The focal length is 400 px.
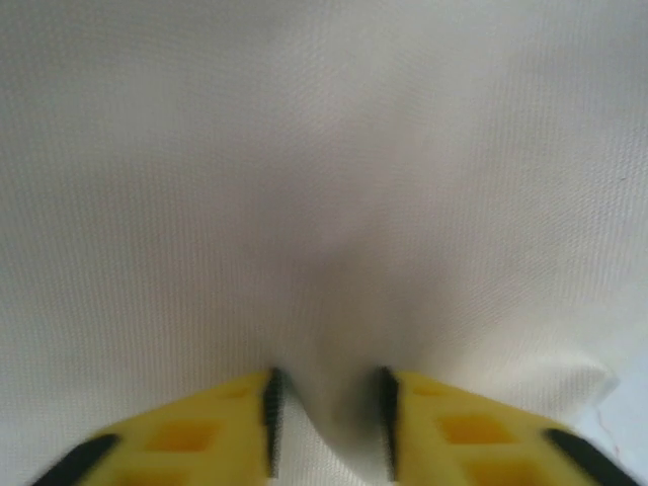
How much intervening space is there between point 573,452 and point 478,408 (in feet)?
0.053

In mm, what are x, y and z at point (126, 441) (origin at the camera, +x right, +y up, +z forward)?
(-31, -32, 62)

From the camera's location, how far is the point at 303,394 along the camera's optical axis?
0.092 m

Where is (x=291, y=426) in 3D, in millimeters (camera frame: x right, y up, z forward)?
(-8, -44, 94)

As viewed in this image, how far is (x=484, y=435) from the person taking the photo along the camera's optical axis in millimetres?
69

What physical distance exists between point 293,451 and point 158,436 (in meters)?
0.042

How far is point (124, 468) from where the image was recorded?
5.6 centimetres

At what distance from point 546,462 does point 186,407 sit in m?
0.059

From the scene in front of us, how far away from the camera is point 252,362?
0.091m

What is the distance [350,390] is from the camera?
94mm

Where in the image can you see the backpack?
(324, 182)

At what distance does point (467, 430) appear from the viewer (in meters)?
0.071

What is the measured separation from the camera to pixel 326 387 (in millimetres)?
93

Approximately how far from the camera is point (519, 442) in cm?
6.0
